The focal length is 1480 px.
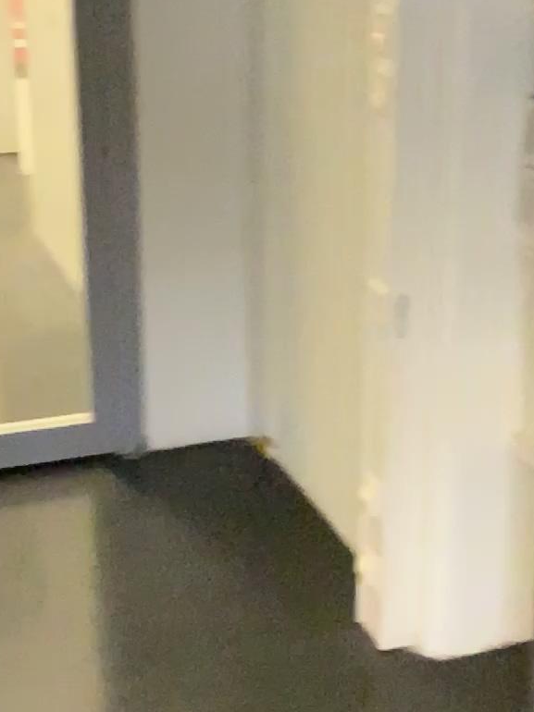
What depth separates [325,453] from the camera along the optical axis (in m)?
3.30

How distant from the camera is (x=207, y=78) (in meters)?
3.48

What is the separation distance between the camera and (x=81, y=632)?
9.74 ft

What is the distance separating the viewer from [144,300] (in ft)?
12.0

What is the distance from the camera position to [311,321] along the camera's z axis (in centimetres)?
330

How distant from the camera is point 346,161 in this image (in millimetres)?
2990

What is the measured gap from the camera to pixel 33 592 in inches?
123

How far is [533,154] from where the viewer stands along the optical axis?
8.26 ft
